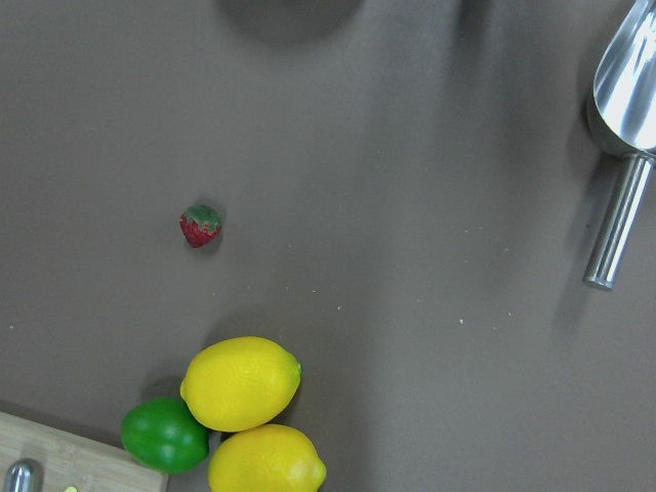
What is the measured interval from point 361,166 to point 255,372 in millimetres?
182

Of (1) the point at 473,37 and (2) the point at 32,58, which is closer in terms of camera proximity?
(1) the point at 473,37

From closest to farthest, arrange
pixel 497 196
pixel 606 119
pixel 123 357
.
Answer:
pixel 606 119, pixel 497 196, pixel 123 357

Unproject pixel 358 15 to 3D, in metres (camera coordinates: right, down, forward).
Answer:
(0.024, -0.191, 0.395)

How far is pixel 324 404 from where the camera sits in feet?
1.262

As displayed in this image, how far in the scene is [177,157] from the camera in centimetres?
41.0

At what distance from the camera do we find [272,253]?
0.396 metres

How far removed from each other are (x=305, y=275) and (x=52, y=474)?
0.886ft

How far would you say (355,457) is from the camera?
0.380 meters

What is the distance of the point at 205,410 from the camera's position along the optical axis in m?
0.337

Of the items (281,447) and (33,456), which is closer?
(281,447)

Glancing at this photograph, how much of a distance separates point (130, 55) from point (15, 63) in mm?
113

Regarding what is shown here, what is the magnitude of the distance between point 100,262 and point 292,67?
0.779 feet

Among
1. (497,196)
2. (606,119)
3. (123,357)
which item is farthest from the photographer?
(123,357)

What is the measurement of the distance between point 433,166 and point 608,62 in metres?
0.140

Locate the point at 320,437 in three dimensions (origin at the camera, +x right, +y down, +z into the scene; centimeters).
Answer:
(-0.7, 15.6, 38.4)

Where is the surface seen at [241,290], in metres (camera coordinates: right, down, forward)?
(-0.074, 0.039, 0.397)

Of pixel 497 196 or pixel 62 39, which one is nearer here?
pixel 497 196

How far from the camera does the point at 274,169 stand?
398mm

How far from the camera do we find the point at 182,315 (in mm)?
403

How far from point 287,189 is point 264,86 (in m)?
0.090

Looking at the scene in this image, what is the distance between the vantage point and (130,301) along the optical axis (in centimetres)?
41.0

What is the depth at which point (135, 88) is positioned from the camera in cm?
41.8
